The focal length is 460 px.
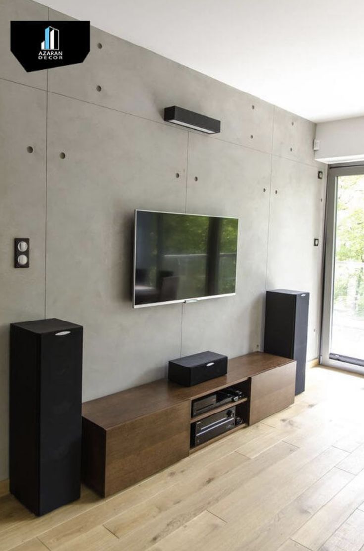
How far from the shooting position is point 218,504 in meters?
2.61

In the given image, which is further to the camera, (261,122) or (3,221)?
(261,122)

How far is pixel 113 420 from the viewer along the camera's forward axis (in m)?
2.66

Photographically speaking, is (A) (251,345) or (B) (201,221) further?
(A) (251,345)

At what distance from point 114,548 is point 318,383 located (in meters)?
3.17

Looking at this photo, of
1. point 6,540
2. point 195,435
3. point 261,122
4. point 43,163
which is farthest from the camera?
point 261,122

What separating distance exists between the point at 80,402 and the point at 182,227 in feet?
4.78

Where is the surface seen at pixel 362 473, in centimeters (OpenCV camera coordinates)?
(120, 132, 305)

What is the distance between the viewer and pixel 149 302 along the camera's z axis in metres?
3.21

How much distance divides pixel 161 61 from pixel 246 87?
961mm

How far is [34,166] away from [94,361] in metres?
1.28

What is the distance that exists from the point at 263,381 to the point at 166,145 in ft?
6.64

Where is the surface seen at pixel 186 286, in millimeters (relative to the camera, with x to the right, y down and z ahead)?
(38, 81, 3488)

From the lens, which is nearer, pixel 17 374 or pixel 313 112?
pixel 17 374

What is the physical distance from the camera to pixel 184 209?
3.56 meters

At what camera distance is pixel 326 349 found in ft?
17.9

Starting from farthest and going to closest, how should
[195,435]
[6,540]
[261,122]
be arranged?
[261,122], [195,435], [6,540]

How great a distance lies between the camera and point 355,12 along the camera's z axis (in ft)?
8.41

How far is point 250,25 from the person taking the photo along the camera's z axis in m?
2.77

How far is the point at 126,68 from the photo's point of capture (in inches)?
120

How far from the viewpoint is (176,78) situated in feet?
11.1

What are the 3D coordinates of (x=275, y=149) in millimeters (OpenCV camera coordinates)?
(910, -1226, 4449)

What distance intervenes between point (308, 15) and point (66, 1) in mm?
1370
